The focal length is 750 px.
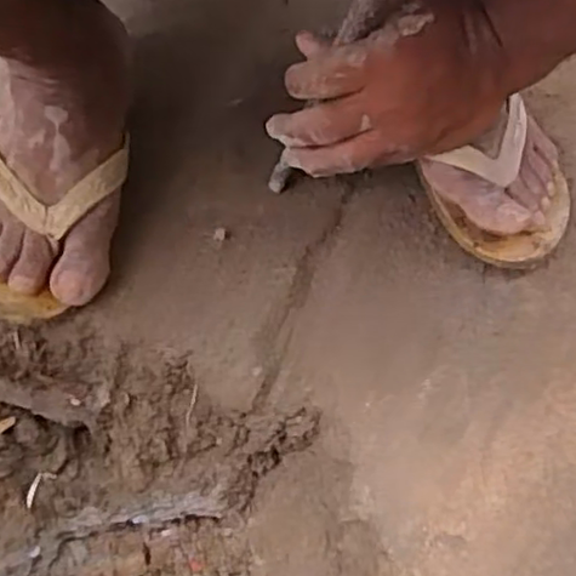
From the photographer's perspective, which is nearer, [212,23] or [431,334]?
[431,334]

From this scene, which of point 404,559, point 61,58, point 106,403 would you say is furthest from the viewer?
point 106,403

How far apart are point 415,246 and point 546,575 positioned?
228mm

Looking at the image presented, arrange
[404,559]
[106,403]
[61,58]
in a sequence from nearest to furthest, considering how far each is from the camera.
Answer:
1. [404,559]
2. [61,58]
3. [106,403]

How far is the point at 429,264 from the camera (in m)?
0.505

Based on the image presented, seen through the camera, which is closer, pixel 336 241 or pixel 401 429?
pixel 401 429

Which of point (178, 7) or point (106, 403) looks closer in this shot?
point (106, 403)

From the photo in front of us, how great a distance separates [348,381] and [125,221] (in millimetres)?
190

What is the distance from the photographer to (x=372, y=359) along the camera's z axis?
478 millimetres

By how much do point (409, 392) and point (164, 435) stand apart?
0.173 meters

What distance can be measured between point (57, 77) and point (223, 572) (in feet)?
1.181

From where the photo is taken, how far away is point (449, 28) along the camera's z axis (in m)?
0.434

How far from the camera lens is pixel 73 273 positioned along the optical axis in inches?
19.05

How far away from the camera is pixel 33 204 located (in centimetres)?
49.0

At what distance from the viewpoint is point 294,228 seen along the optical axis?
52.8 centimetres

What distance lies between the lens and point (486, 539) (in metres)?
0.418

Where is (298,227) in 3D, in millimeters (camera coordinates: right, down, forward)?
(8, -42, 529)

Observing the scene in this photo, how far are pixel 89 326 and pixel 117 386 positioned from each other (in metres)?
0.046

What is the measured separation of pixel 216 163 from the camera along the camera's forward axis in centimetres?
55.0

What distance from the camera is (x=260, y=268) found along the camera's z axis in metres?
0.511

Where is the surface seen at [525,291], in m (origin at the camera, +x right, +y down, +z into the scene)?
(0.160, 0.002, 0.492)

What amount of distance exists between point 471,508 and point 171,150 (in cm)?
32.3

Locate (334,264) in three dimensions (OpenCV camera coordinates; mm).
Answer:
(32, -16, 519)
